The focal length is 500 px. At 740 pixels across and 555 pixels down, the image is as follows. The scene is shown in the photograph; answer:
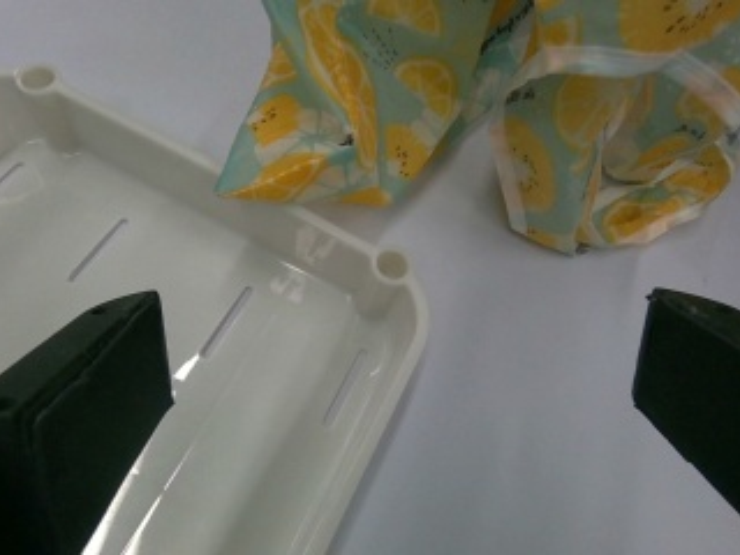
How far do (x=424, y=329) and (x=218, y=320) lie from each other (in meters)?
0.085

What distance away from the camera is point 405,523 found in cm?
18.8

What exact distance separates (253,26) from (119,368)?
26.3 cm

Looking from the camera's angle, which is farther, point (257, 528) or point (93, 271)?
point (93, 271)

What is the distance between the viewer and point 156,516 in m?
0.173

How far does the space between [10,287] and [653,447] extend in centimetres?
27.8

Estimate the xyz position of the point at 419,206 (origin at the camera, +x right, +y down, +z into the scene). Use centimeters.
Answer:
(2.4, -3.5, 25.0)

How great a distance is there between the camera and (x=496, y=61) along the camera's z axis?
208mm

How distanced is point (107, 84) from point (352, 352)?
0.604ft

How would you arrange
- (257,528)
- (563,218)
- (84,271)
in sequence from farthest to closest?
(563,218) → (84,271) → (257,528)

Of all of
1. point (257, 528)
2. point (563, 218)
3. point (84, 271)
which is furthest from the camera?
point (563, 218)

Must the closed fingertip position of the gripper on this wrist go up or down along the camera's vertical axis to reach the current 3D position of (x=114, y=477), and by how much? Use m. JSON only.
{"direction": "down", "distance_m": 0.023}

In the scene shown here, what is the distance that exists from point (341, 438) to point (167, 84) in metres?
0.197

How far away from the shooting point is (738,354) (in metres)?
0.072

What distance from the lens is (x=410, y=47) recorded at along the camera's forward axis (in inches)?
7.87

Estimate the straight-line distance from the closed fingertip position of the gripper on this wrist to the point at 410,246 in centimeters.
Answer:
12.8

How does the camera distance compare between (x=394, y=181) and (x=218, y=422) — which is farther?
(x=394, y=181)

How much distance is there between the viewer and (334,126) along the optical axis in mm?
177

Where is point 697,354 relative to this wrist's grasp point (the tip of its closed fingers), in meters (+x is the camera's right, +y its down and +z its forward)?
(0.046, 0.005, -0.034)

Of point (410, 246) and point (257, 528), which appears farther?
point (410, 246)

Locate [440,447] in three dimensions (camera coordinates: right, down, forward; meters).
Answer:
(0.028, 0.068, 0.202)

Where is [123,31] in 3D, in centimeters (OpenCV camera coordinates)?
(-13.3, -13.3, 26.5)

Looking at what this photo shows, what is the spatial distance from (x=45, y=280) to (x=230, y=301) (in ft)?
0.245

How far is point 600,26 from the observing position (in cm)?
16.1

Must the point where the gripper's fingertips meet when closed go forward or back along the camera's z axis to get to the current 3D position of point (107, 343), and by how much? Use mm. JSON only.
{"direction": "back", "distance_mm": 41}

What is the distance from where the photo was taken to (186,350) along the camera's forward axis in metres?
0.198

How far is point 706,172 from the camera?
267 mm
